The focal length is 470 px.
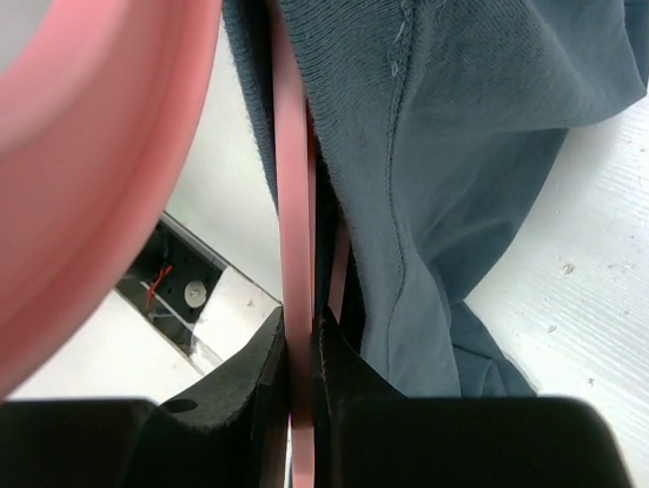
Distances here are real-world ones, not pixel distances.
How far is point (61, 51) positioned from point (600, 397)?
1.230 ft

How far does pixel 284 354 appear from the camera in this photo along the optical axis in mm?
109

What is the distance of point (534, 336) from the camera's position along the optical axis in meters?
0.351

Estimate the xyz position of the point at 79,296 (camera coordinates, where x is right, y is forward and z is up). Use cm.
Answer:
(-4.0, 7.6, -0.9)

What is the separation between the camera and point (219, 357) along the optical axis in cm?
49.2

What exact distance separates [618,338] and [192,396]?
33.9 cm

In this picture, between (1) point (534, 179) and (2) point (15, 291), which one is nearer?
(2) point (15, 291)

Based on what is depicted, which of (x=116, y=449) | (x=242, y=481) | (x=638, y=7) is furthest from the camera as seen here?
(x=638, y=7)

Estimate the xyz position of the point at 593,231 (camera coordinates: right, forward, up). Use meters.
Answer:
(0.196, 0.339, 0.009)

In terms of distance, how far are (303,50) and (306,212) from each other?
35mm

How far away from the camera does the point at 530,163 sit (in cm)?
33.4

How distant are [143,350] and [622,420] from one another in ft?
1.586

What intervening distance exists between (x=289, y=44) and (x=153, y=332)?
0.510 meters

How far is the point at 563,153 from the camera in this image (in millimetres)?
353

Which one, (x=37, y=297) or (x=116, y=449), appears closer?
(x=116, y=449)

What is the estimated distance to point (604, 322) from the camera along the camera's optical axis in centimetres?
33.0

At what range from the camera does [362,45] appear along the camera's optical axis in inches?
4.03

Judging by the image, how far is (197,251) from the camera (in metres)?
0.514

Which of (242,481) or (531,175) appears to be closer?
(242,481)

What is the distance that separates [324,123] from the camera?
0.100m

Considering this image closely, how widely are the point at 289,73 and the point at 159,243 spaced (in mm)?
460

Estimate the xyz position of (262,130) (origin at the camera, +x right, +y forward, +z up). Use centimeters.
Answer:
(-1.4, 10.4, 2.5)

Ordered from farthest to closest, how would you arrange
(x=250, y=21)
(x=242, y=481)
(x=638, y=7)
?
(x=638, y=7), (x=250, y=21), (x=242, y=481)
